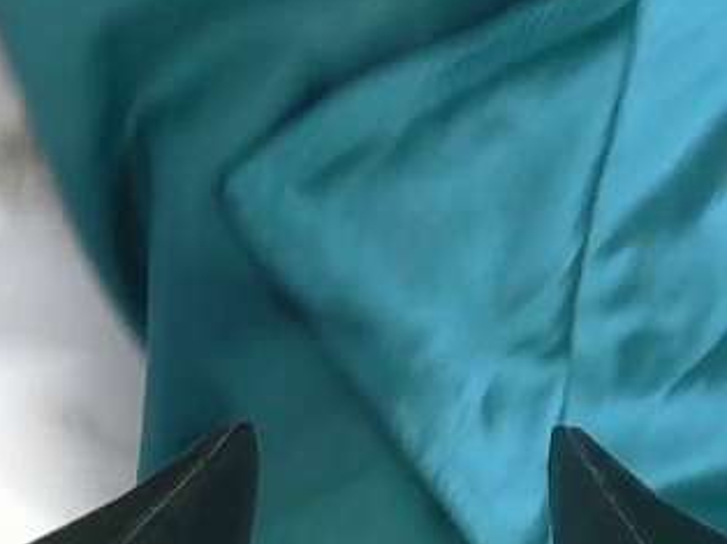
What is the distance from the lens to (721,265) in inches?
7.72

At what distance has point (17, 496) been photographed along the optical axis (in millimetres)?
177

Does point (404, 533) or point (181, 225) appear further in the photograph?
point (404, 533)

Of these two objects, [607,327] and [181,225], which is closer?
[181,225]

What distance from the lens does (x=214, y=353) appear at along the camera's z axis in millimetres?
174

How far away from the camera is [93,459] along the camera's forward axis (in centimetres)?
17.8

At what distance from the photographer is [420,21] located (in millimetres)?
161

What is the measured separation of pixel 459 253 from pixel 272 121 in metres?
0.045

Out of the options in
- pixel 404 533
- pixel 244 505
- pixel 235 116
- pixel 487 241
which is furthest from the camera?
pixel 404 533

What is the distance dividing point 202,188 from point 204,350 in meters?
0.031

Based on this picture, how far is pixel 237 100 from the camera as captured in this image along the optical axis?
15.9 centimetres

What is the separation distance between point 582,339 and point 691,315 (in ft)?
0.089

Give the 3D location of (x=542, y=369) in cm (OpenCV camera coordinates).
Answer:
(3.9, 2.1, 19.5)

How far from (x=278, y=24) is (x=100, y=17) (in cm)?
2.8

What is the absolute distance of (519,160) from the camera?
0.574 feet

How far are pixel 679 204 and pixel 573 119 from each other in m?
0.033

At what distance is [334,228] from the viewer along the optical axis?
172 millimetres

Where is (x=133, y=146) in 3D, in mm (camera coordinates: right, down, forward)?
(-38, -21, 158)

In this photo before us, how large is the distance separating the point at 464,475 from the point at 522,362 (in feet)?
0.097

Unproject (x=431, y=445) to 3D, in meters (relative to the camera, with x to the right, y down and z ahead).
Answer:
(0.015, 0.038, 0.195)

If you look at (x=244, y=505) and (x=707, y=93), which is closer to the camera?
(x=244, y=505)

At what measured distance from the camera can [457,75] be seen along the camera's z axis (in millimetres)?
166

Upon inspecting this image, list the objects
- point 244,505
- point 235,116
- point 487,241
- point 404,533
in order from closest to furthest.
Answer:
point 244,505, point 235,116, point 487,241, point 404,533
